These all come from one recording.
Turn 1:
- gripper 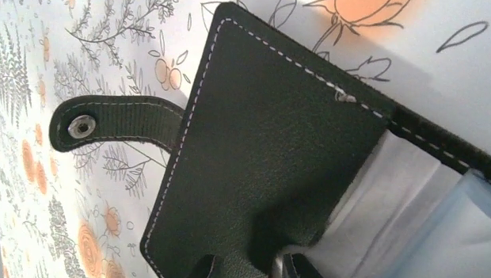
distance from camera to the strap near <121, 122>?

132 mm.

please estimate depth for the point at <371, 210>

77 mm.

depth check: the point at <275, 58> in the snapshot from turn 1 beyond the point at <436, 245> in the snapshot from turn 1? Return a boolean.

True

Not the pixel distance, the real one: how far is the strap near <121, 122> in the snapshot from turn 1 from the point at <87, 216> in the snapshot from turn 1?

119 mm.

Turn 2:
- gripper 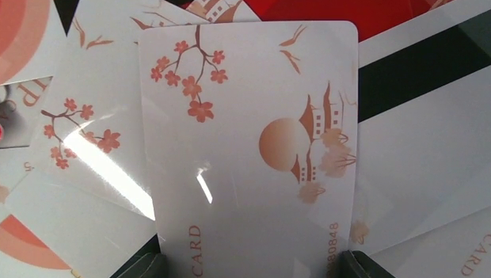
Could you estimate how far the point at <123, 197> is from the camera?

92 mm.

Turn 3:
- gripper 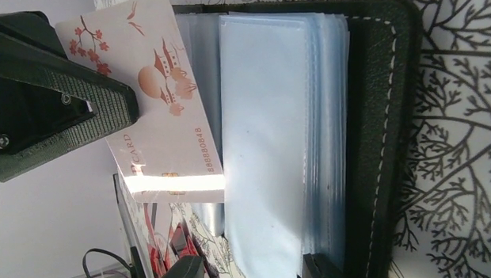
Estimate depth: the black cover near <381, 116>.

68 mm.

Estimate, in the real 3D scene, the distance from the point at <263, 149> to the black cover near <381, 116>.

40 mm.

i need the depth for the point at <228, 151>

126 mm.

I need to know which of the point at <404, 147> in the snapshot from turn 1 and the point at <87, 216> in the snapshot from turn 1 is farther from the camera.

The point at <87, 216> in the snapshot from turn 1.

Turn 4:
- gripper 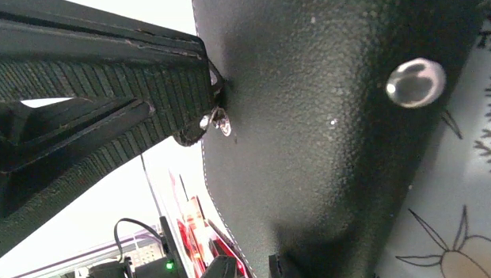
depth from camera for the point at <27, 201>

82 mm.

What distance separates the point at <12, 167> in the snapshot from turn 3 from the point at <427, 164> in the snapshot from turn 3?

163 mm.

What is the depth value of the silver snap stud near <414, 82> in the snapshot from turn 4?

43 mm.

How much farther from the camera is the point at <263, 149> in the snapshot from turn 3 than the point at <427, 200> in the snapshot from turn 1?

34 mm.

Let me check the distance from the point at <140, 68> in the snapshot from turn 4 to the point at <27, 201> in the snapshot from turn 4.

44 mm.

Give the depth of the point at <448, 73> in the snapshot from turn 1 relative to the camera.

65 mm.

